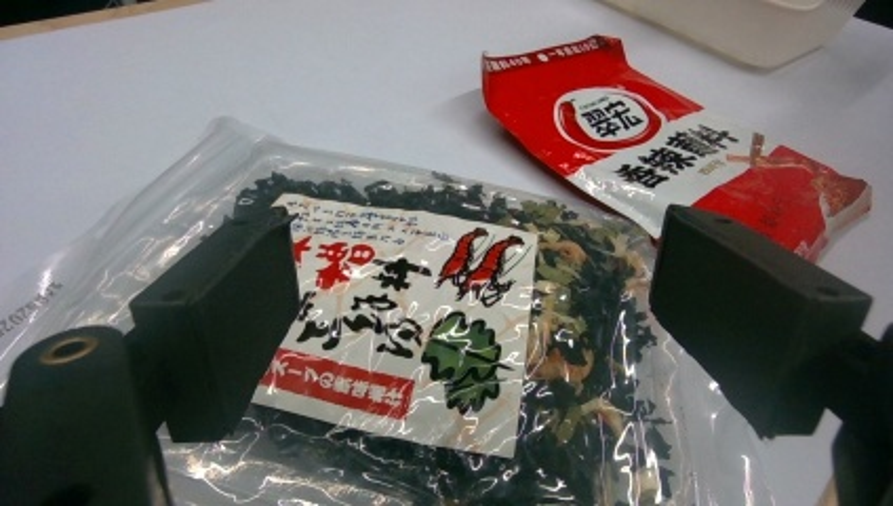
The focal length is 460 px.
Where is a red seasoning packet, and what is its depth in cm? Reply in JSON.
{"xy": [628, 140], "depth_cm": 28.5}
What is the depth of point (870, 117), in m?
0.341
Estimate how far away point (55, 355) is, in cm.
6.1
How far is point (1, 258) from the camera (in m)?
0.195
